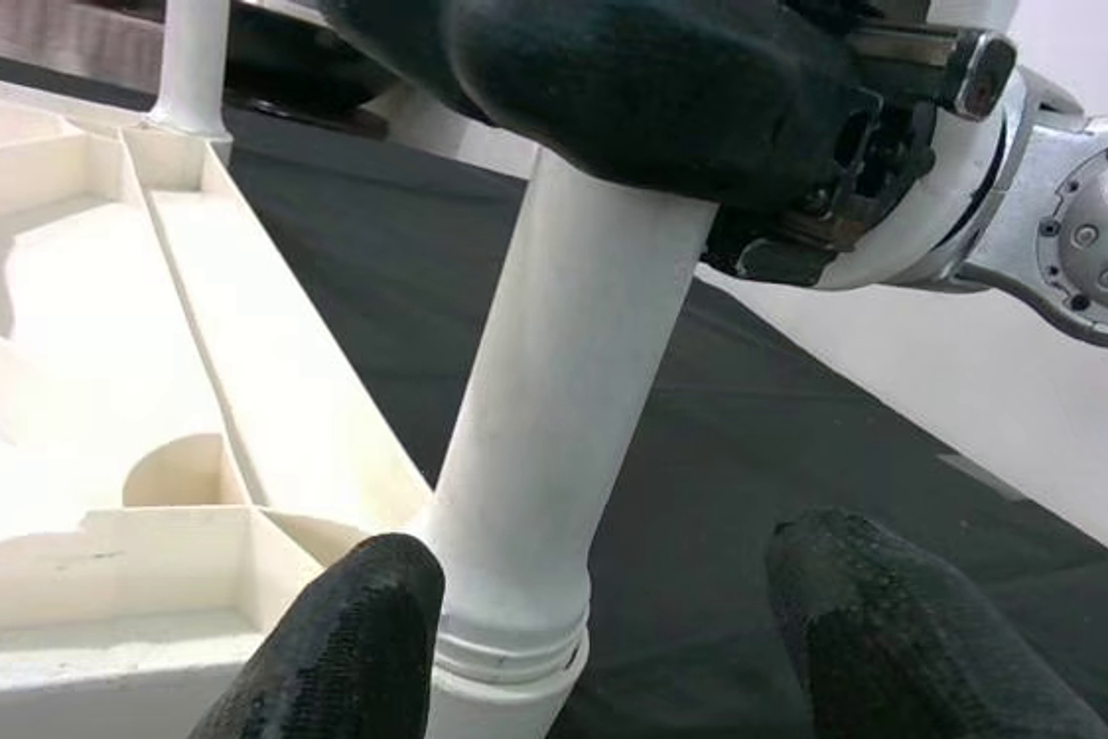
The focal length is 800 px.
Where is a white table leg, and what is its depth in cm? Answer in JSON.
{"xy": [602, 255], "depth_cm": 15.0}
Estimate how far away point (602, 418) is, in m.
0.168
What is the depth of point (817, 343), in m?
0.750
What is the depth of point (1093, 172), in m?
0.209
